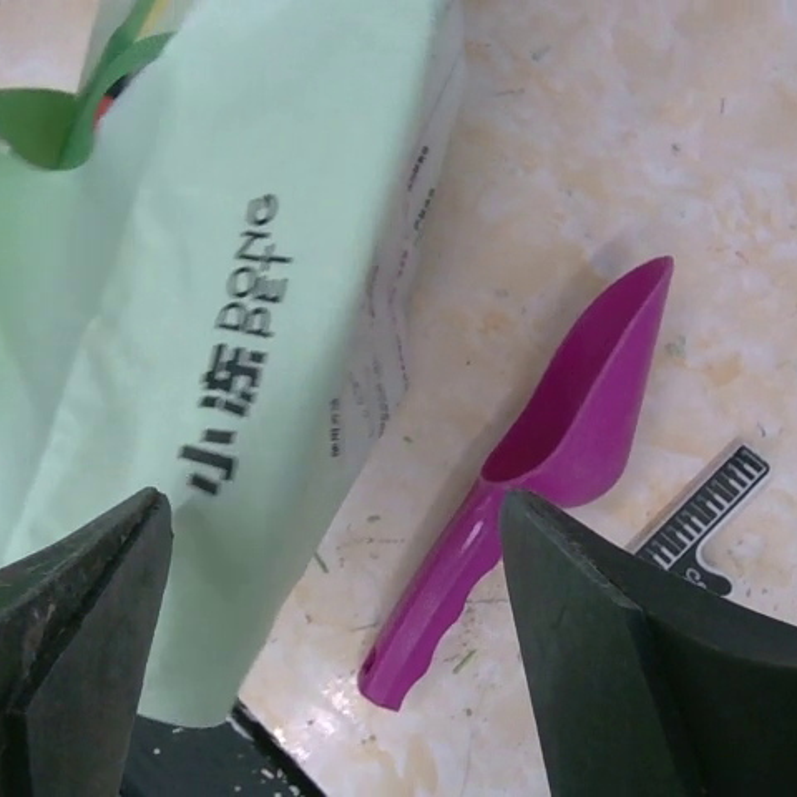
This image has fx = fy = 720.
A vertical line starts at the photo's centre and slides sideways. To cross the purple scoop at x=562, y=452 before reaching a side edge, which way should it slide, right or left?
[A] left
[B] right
B
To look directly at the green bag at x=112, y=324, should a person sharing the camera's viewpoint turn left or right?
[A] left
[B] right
A
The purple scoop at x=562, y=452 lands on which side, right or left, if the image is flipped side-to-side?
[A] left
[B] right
A
